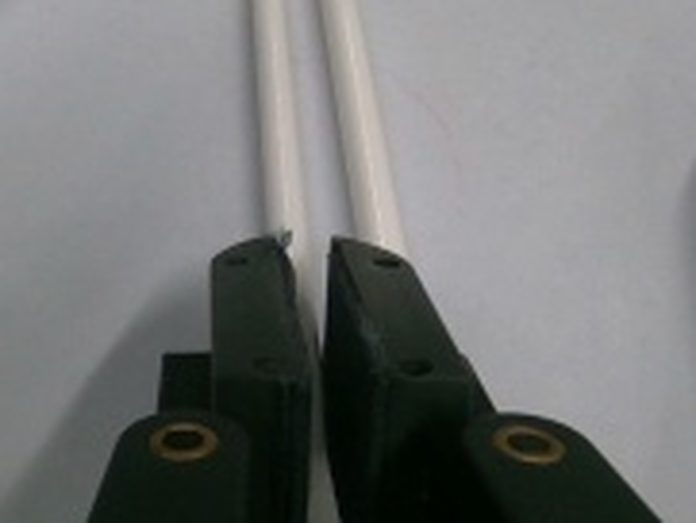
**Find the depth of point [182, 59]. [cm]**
13.1 centimetres.

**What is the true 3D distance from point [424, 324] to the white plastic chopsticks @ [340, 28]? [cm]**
7.0 centimetres.

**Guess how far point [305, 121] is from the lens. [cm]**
13.1 centimetres.

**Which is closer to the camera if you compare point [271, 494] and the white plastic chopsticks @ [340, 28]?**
Point [271, 494].

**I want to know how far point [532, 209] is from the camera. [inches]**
5.2 inches.

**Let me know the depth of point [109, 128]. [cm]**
12.4 centimetres.

